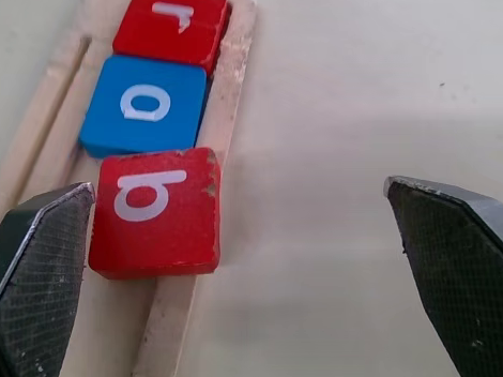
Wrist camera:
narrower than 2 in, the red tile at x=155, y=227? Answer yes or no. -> Yes
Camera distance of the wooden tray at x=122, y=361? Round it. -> From the lens, the wooden tray at x=122, y=361 is about 10 cm away.
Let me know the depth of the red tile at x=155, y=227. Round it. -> From the viewpoint of this photo, the red tile at x=155, y=227 is 10 cm away.
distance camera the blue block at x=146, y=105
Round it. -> The depth of the blue block at x=146, y=105 is 12 cm.
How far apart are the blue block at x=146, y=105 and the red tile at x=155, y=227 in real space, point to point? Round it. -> The distance separating the blue block at x=146, y=105 and the red tile at x=155, y=227 is roughly 4 cm.
